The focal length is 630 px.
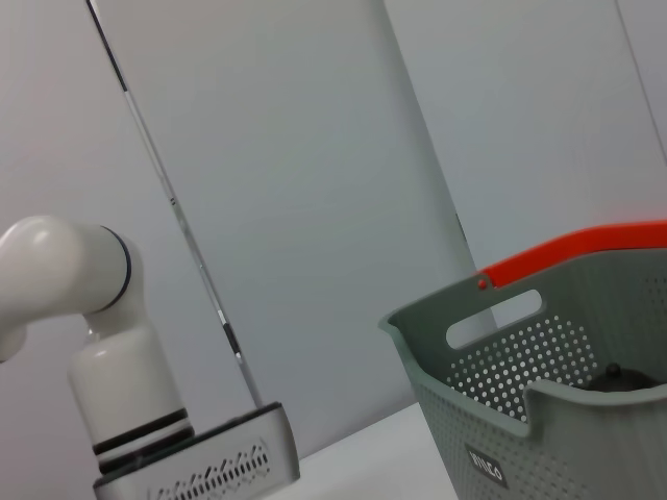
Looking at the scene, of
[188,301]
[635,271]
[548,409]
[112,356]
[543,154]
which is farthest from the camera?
[188,301]

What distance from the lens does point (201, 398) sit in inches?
32.37

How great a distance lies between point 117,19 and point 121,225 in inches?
9.88

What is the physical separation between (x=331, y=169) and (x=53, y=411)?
46.7cm

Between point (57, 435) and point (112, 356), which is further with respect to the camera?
point (57, 435)

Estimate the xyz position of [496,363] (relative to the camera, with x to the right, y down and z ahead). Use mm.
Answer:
(159, 113, 645)

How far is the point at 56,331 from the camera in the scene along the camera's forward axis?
0.780 meters

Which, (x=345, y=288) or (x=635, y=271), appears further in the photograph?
(x=345, y=288)

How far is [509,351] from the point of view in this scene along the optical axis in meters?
0.649

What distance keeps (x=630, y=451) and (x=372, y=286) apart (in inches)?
23.01

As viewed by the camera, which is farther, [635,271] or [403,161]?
[403,161]

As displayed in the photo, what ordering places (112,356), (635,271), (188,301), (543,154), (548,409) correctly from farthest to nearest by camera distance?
(188,301), (543,154), (635,271), (112,356), (548,409)

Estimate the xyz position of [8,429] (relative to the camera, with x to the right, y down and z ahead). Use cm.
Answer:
(-40.2, 21.5, 77.3)

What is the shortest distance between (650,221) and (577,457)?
0.318 m

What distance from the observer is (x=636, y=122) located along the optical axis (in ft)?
1.859

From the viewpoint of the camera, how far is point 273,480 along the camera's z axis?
479 mm

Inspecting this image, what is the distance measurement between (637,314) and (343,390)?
1.306ft

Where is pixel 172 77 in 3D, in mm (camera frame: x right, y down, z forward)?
(-210, -219, 796)

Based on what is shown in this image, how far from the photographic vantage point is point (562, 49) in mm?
618

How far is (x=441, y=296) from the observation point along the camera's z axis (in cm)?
62.5

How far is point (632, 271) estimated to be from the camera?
2.002ft

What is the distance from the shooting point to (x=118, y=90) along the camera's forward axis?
30.63 inches

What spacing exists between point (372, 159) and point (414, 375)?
41.6cm
